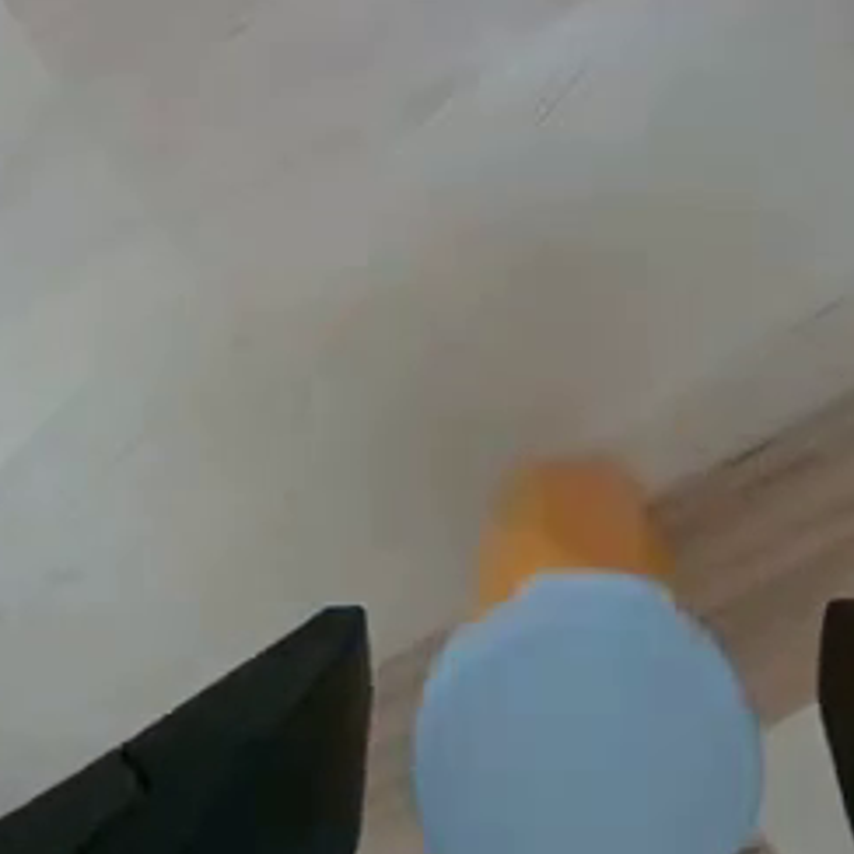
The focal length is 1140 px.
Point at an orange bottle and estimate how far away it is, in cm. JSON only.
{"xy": [579, 708], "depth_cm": 8.4}
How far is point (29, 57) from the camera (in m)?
0.14
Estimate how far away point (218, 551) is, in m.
0.15
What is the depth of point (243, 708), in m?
0.08
